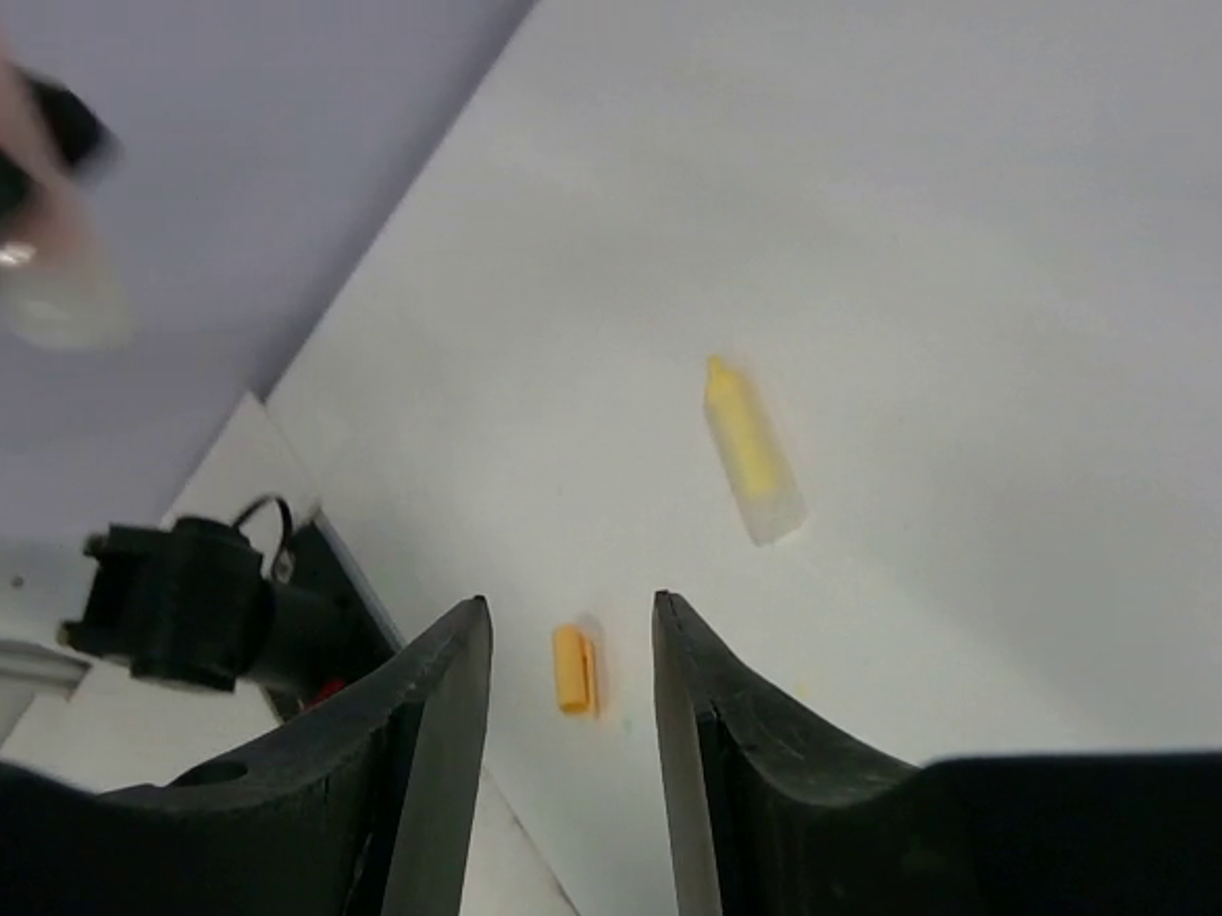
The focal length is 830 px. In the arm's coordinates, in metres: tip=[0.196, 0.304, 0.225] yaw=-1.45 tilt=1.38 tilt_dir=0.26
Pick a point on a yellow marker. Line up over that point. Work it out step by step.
Yellow marker: at (754, 463)
Spot straight below the gripper: (914, 755)
Offset right in the image ~ -0.044 m
Offset up in the image ~ 0.129 m
Image right, in the arm's axes = (cos(yaw), sin(yaw)) = (cos(-1.45), sin(-1.45)) = (0.121, -0.993)
Image up, in the arm's axes = (-sin(yaw), cos(yaw)) = (0.993, 0.121)
Move = offset right * image right + offset up * image up = -0.044 * (0.121, -0.993) + 0.129 * (0.993, 0.121) = (0.123, 0.059) m
New position = tip + move = (0.196, 0.304) + (0.123, 0.059) = (0.319, 0.363) m
Length of the move = sqrt(0.123**2 + 0.059**2) = 0.136 m
Lined up before moving (within 0.02 m)? 0.136 >= 0.02, so no
